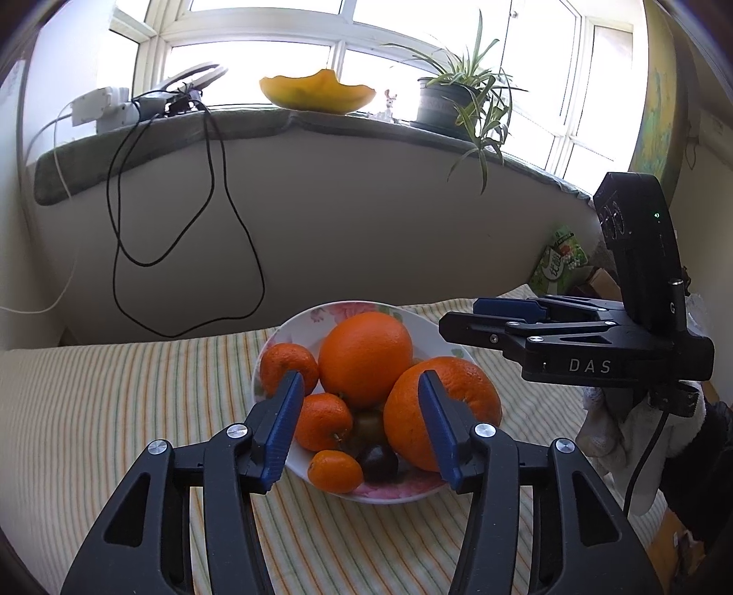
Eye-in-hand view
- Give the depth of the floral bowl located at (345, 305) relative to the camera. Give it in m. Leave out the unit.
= 0.257
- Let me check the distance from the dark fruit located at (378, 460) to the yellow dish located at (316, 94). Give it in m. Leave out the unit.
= 0.404
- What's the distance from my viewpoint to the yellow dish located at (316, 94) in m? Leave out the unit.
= 0.295
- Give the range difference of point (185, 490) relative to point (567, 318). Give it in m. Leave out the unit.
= -0.091
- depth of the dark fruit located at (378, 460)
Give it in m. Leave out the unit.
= 0.146
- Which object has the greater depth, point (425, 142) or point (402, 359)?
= point (425, 142)
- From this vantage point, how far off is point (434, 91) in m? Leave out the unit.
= 0.395
